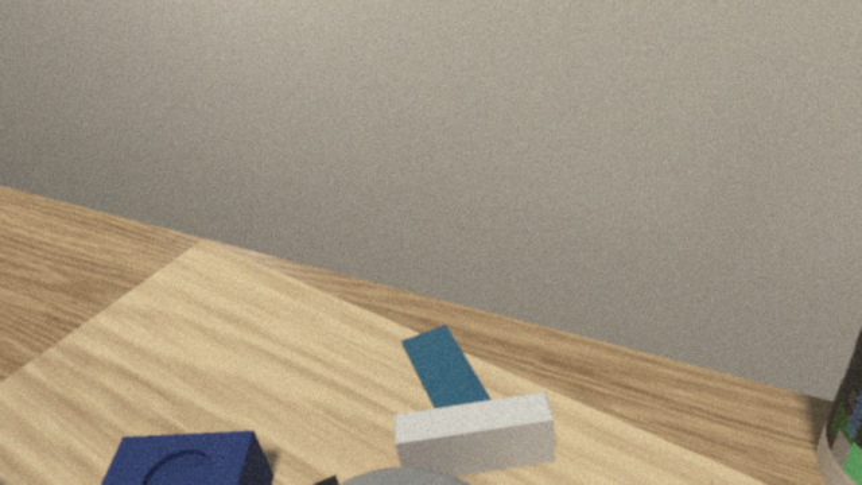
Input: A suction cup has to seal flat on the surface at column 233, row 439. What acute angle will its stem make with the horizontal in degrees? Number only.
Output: 90
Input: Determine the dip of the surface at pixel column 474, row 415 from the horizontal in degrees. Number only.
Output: 0
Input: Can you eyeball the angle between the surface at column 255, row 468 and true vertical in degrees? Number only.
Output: 0
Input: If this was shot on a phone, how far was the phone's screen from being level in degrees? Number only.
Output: 53
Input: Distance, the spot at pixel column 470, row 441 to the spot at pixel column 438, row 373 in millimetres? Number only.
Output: 56
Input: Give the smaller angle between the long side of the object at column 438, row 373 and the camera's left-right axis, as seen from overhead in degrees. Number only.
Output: 69
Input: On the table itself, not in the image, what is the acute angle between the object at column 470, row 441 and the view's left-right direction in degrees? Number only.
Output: 5
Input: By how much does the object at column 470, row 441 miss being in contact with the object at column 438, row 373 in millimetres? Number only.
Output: 5
